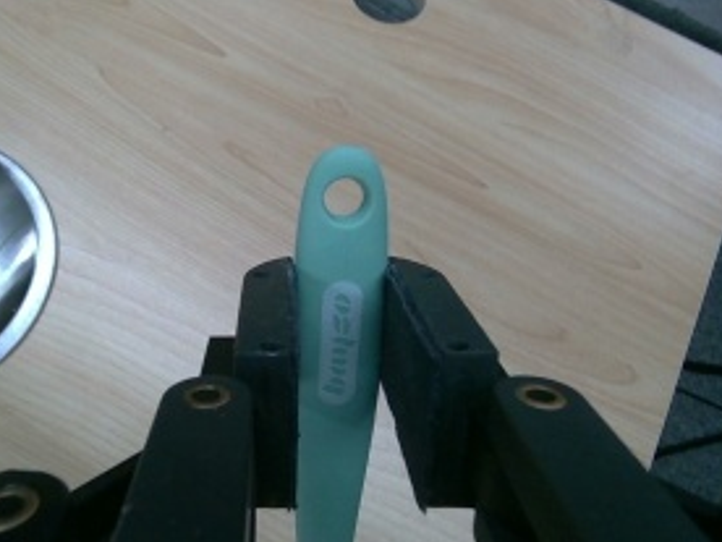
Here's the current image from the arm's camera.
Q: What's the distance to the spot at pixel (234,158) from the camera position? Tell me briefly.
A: The distance from the camera to the spot at pixel (234,158) is 31.6 centimetres.
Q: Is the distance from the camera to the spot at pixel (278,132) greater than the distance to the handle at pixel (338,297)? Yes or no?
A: yes
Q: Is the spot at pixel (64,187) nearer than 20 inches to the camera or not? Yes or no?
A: yes
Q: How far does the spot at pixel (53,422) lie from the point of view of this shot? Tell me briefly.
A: The spot at pixel (53,422) sits 25.1 centimetres from the camera.
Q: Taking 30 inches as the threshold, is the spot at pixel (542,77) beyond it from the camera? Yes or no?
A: no
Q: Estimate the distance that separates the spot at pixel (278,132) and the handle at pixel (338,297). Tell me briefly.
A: distance from the spot at pixel (278,132) to the handle at pixel (338,297) is roughly 24.6 centimetres
